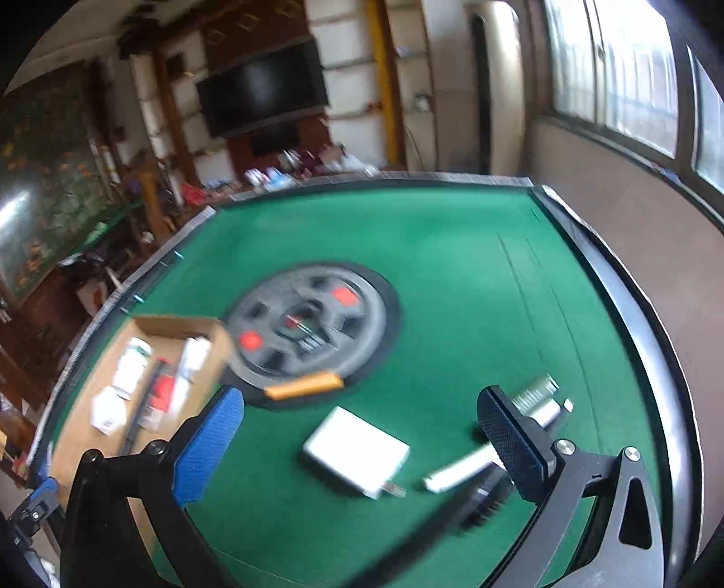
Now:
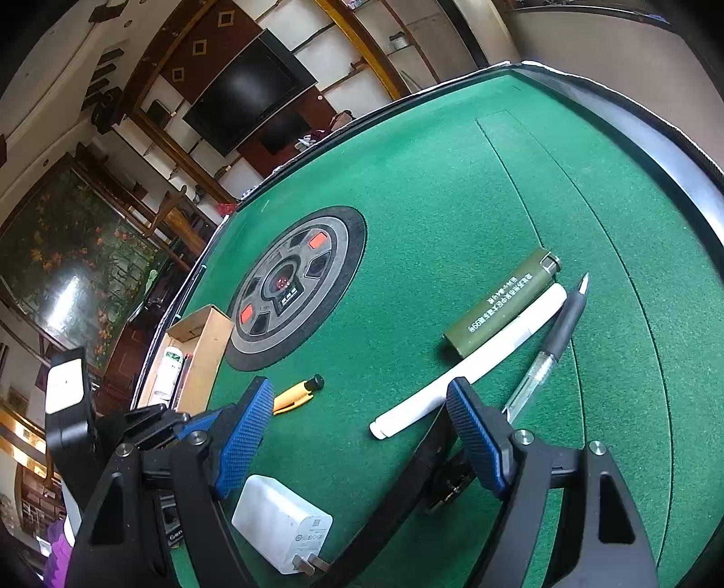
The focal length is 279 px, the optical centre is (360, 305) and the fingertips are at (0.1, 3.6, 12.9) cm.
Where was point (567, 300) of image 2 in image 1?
[558, 411]
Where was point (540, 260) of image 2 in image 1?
[547, 382]
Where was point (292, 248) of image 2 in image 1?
[312, 290]
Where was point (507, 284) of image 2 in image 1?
[523, 393]
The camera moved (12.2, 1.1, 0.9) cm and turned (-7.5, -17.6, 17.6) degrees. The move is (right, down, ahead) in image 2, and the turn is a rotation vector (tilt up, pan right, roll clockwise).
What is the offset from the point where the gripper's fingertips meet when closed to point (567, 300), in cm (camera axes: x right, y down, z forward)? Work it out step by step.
Same point in image 1: (558, 411)
Lens distortion: too large to triangulate
Depth by eye ≈ 11.1 cm
Right of the camera ≈ 10.3 cm
Down from the camera ≈ -0.2 cm
From the fingertips = (right, down, depth) − fingertips = (10.3, -0.2, 11.1) − (0.1, 3.6, 12.9) = (10.2, -3.8, -1.8) cm
Between the fingers? no
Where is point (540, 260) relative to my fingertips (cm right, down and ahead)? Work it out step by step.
Same point in image 1: (547, 382)
Lens distortion: too large to triangulate
Depth by eye ≈ 12.6 cm
Right of the camera ≈ 9.7 cm
Down from the camera ≈ -2.4 cm
From the fingertips = (right, down, depth) − fingertips = (9.7, -2.4, 12.6) − (0.1, 3.6, 12.9) = (9.6, -6.0, -0.3) cm
Between the fingers? no
